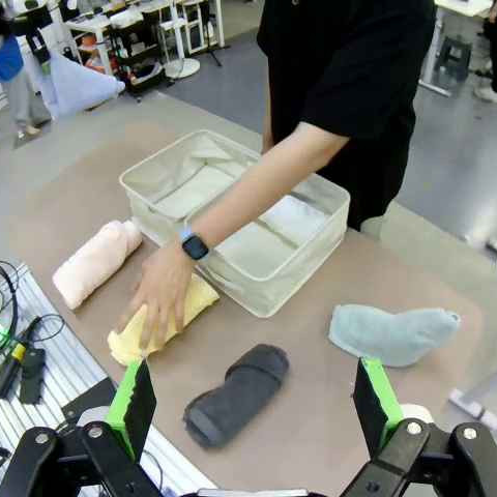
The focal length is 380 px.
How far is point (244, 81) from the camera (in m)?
3.052
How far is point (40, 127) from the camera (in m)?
2.868
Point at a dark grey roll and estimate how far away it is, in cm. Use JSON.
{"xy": [217, 414], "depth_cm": 54.6}
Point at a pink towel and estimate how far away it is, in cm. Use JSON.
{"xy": [99, 258], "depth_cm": 75.8}
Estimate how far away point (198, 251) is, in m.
0.598
